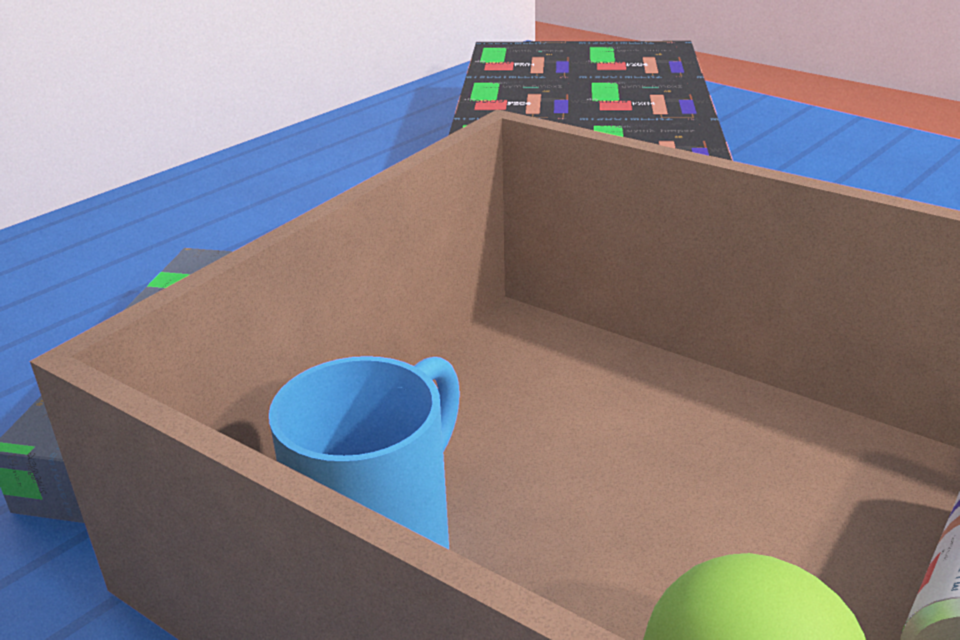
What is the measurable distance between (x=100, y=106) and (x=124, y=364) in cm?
43.3

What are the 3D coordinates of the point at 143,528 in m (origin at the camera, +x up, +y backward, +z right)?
(-0.077, -0.357, -0.125)

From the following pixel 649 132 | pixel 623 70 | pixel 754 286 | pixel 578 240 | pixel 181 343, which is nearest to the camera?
pixel 181 343

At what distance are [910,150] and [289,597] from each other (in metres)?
0.67

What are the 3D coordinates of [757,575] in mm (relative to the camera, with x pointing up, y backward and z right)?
(-82, -309, 89)

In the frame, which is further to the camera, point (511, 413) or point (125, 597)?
point (511, 413)

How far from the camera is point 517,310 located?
1.929ft

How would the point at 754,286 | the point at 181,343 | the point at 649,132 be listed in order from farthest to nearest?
the point at 649,132 > the point at 754,286 > the point at 181,343

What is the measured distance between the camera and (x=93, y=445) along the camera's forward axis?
34.8 cm

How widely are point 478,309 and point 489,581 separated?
1.100ft

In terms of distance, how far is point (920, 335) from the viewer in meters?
0.45

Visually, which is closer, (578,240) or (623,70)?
(578,240)

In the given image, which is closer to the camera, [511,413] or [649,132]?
[511,413]

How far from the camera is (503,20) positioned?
1.04 metres

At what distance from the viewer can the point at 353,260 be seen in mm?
468

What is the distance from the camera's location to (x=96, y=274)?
647 mm

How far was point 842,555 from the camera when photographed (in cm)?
41.3

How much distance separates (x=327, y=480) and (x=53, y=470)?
0.500 feet

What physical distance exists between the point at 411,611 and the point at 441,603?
0.01 metres

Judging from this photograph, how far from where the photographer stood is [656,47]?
2.800ft

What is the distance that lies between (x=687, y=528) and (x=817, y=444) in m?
0.09

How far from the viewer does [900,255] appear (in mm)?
442

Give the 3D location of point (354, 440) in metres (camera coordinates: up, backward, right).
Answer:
(-0.054, -0.428, -0.056)
